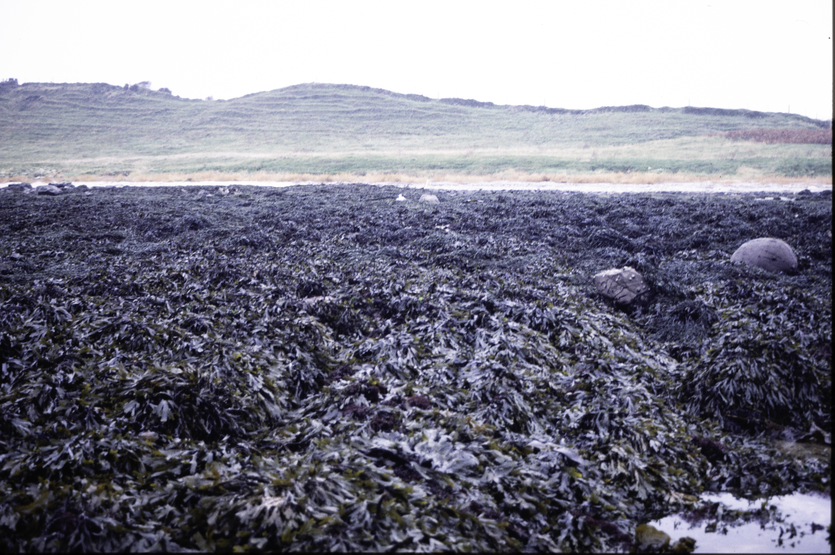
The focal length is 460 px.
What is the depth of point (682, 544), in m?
3.146
